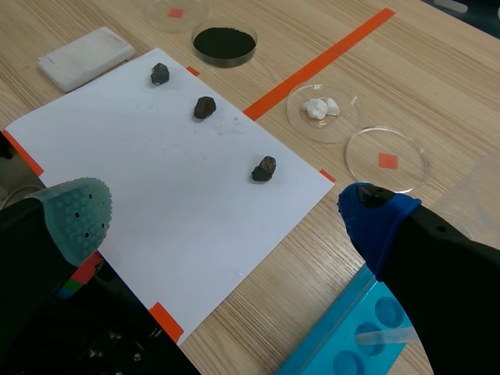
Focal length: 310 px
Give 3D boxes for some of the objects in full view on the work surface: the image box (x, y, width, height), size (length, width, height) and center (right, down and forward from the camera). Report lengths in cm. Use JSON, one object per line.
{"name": "white paper sheet", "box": [7, 49, 326, 295], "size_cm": [29.5, 20.6, 1.5], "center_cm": [-9.1, -3.4, 32.0]}

